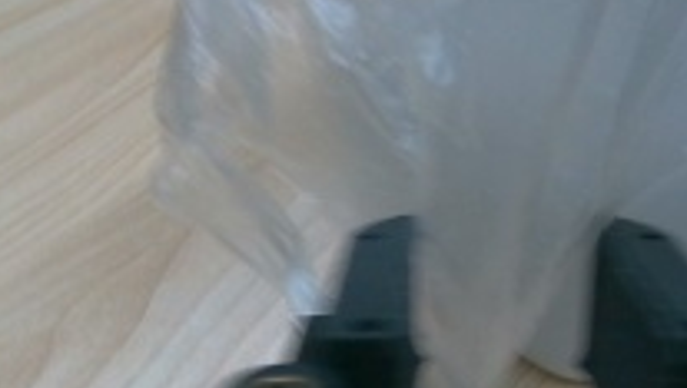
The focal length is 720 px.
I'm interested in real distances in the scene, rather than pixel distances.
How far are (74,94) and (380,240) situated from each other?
22.8 centimetres

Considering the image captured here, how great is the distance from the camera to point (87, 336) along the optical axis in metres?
0.223

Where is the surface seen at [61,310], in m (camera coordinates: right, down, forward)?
(-0.085, 0.036, 0.231)

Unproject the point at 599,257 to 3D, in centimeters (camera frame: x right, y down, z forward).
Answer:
(3.7, 0.9, 10.1)

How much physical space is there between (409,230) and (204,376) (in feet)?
0.381

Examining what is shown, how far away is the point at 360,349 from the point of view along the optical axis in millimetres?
79

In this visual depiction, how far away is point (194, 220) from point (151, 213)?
16 millimetres

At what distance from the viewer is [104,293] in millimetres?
233

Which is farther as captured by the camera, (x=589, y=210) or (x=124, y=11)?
(x=124, y=11)

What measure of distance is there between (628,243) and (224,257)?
15.9cm

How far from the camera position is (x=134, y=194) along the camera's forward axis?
261 millimetres

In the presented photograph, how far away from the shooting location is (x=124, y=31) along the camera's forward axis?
32.7cm

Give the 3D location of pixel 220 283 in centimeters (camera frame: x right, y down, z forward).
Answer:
(-3.7, 2.8, 22.8)

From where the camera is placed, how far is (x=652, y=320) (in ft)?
0.259

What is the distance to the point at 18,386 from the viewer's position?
0.215m

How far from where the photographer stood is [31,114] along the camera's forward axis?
29.8cm

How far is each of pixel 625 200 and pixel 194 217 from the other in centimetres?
16.5

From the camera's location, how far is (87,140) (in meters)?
0.283

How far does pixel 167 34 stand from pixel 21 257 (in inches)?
4.63
